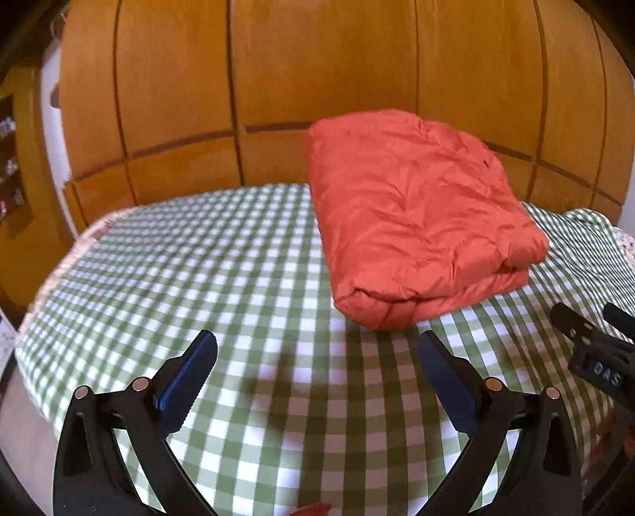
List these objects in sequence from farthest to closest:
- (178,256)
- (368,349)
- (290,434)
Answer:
(178,256)
(368,349)
(290,434)

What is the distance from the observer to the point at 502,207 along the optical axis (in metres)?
0.208

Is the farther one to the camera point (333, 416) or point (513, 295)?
point (513, 295)

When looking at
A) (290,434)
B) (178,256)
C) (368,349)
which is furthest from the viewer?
(178,256)

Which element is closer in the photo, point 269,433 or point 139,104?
point 269,433

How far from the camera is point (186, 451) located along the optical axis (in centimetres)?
13.3

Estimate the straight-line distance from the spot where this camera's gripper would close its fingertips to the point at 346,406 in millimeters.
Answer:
90

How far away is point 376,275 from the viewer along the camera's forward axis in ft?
0.663

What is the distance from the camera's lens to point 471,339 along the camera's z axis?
0.208m

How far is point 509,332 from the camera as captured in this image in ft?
0.662

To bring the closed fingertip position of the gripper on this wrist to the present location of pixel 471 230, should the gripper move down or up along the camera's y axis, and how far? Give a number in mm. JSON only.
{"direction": "up", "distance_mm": 68}

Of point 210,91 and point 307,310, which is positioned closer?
point 307,310

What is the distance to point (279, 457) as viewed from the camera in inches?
5.41

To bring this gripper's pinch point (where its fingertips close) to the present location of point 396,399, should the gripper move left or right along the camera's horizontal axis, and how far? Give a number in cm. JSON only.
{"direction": "right", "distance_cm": 6.5}

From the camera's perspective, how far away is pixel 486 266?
186 mm

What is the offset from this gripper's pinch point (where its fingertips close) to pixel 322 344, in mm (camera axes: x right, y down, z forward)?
(5, 39, 93)

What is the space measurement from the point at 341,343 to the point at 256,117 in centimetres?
50.9

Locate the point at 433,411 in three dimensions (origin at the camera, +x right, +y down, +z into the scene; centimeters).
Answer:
(9.5, 11.7, 15.6)

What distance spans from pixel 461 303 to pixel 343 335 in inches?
4.98

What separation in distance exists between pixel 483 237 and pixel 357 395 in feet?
0.587

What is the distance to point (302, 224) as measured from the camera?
0.411 m

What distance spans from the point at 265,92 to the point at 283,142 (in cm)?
13.0

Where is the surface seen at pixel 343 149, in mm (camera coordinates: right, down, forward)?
(39, -170, 327)

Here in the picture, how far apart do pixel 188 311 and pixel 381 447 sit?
0.250 metres

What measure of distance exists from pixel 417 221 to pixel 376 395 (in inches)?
6.50

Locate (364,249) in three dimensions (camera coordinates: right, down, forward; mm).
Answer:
(43, -15, 217)

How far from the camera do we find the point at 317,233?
0.385 m
